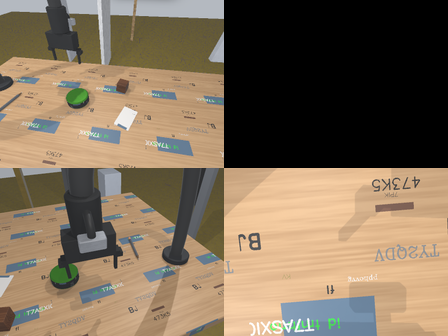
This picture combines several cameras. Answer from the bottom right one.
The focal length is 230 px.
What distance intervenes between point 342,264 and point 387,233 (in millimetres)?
55

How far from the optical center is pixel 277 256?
23.4 cm

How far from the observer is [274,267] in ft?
0.772

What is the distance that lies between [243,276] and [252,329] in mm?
57

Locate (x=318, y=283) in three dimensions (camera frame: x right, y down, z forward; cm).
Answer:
(-1.8, 3.2, 23.6)

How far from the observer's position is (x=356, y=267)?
23.4cm

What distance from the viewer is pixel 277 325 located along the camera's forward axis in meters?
0.241

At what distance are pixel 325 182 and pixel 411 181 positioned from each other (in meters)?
0.084

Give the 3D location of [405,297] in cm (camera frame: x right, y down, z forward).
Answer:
(7.2, 4.7, 23.6)

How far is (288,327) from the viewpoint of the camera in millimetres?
241

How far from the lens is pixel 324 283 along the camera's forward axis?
0.775 ft

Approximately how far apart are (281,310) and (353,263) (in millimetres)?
89

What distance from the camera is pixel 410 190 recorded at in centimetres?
22.7

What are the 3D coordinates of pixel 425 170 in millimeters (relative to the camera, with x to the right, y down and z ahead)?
(88, -80, 225)

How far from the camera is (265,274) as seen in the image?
0.236 m

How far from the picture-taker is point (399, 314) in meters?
0.238
